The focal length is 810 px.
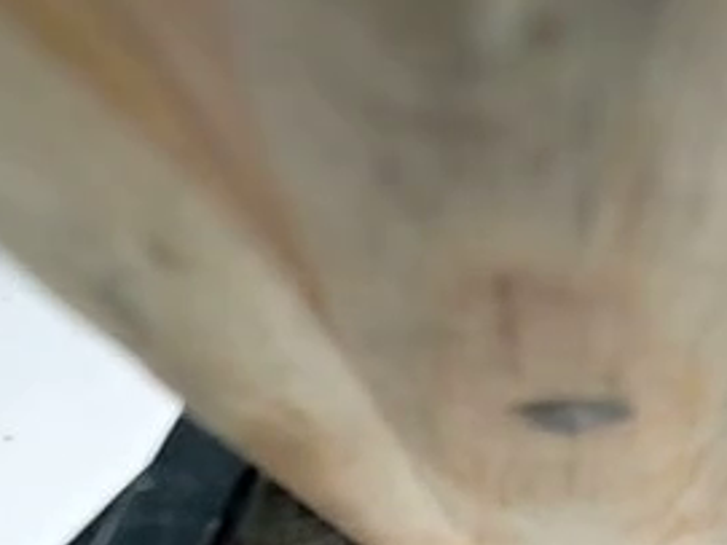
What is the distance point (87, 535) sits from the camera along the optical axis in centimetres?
6.6

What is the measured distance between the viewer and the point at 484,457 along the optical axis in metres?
0.060

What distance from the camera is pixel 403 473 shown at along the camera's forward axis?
0.064 m

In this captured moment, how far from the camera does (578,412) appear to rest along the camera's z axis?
0.055 m

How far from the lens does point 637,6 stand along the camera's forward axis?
3.9 centimetres

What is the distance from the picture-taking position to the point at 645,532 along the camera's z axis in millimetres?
66
